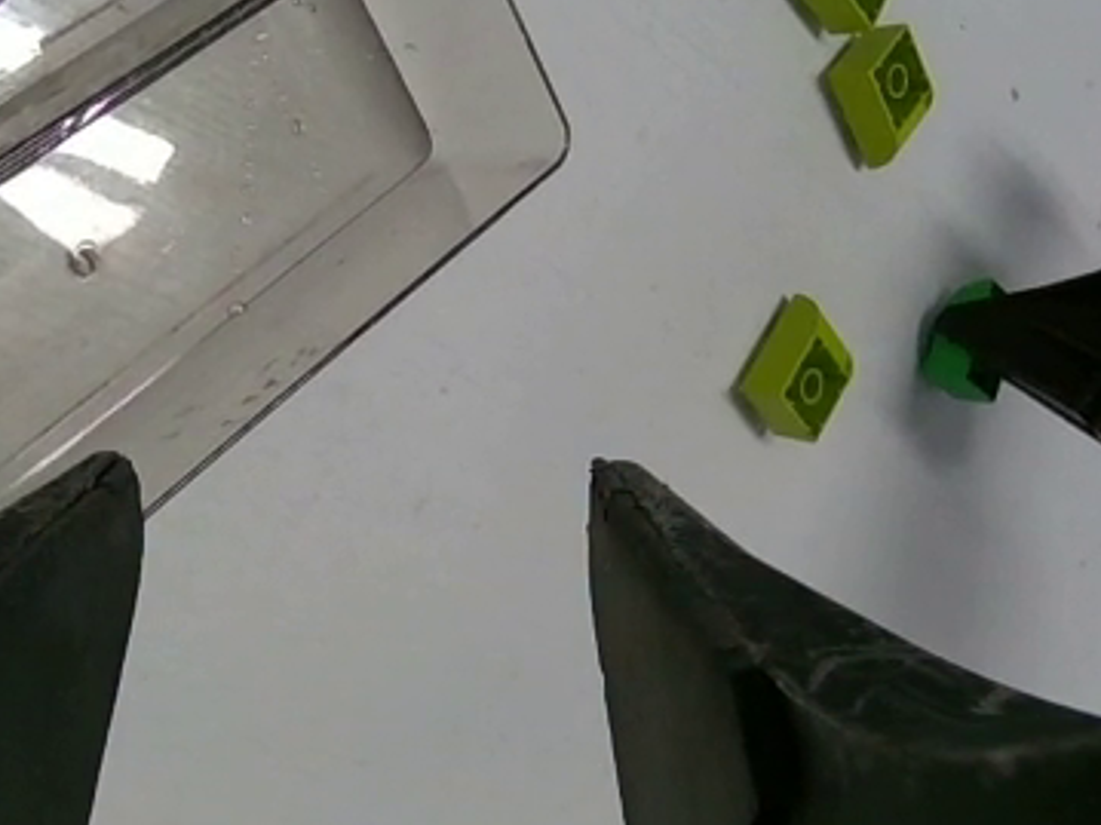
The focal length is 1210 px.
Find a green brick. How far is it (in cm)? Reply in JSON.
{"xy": [798, 375], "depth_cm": 45.7}
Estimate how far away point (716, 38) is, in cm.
43.8
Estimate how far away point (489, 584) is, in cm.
40.1
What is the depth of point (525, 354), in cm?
40.0
